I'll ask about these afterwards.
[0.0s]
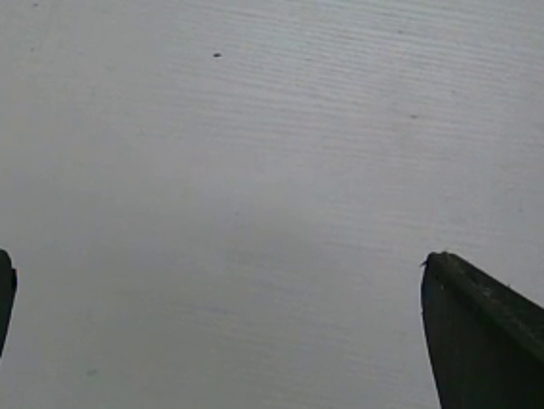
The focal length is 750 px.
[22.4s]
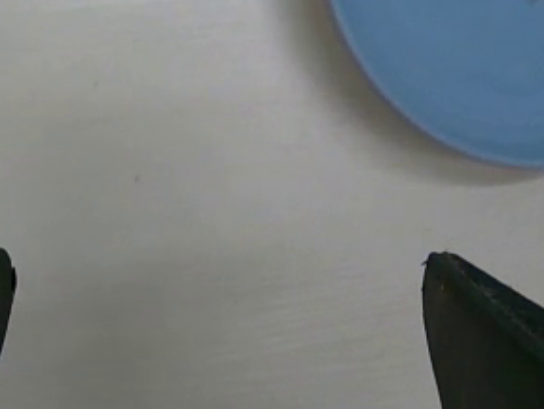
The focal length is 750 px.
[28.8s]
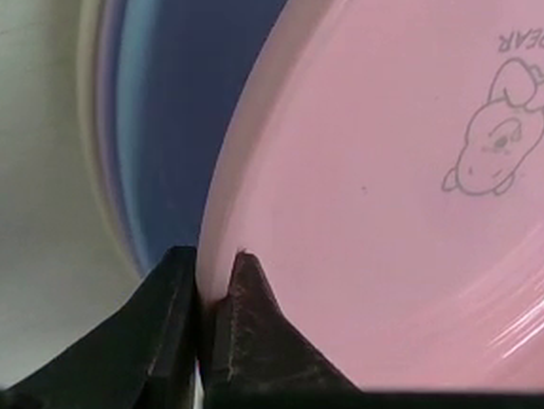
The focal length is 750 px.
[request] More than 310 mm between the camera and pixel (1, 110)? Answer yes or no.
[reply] No.
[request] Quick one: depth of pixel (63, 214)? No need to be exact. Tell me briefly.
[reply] That's 195 mm.
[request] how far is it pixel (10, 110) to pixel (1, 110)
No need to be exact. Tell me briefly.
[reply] Looks like 2 mm.
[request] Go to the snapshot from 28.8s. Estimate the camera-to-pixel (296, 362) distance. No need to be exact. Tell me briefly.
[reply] Roughly 89 mm.
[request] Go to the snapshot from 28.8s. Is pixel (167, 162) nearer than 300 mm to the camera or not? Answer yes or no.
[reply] Yes.
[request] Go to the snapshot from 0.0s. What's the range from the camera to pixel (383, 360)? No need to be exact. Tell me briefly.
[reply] Roughly 394 mm.
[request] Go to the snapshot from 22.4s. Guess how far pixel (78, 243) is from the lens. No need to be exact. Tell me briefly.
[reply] That's 335 mm.
